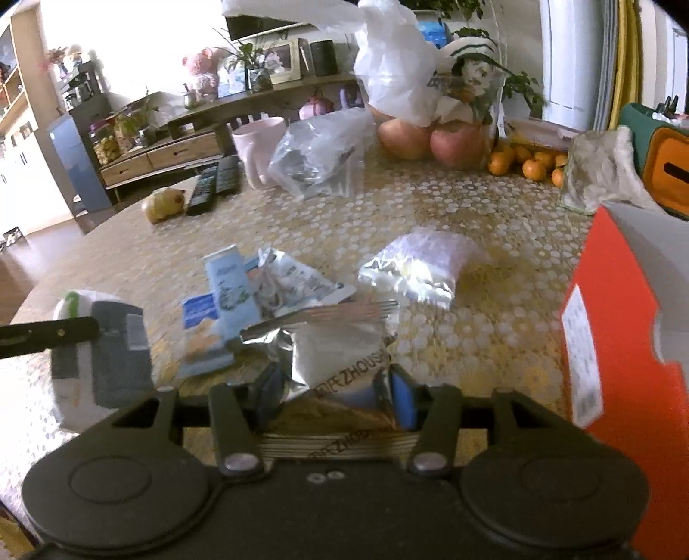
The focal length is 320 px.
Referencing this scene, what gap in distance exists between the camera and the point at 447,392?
3.48 inches

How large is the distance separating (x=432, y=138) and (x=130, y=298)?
449 mm

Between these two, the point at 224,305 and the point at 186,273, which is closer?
the point at 224,305

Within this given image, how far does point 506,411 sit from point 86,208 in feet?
10.075

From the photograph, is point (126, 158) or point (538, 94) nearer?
point (538, 94)

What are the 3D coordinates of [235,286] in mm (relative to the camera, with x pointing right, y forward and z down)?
(-78, 236, -7)

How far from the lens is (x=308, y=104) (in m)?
1.434

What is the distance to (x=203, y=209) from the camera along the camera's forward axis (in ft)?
1.455

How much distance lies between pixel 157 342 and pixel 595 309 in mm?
356

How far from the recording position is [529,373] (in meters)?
0.194

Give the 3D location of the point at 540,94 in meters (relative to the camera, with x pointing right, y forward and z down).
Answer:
(1.000, 1.121, -0.995)

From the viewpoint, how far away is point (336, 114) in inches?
17.35

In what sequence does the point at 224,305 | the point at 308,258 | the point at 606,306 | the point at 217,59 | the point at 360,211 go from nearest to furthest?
the point at 606,306 → the point at 224,305 → the point at 308,258 → the point at 360,211 → the point at 217,59

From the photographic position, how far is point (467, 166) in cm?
39.9

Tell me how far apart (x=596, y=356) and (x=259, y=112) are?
6.288 feet

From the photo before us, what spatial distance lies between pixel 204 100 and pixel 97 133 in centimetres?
90.9

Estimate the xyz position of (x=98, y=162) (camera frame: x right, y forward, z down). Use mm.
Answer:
(-1811, 1761, -997)

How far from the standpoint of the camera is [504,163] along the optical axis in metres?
0.378

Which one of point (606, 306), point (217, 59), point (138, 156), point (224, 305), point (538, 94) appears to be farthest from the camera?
point (138, 156)

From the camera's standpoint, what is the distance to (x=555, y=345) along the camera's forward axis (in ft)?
0.665

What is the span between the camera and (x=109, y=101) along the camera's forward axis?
1685mm

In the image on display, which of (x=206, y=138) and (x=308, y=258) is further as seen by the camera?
(x=206, y=138)

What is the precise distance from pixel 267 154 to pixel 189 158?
5.265ft
